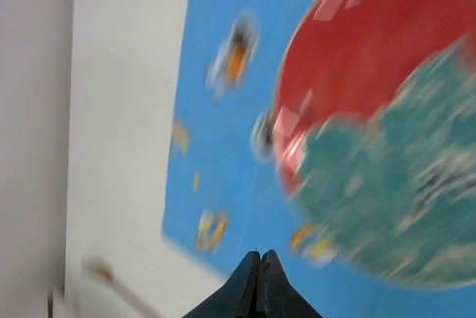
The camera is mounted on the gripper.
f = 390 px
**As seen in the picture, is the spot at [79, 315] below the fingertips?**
yes

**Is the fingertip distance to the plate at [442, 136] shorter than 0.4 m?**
yes

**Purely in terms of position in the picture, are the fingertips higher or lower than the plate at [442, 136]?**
lower

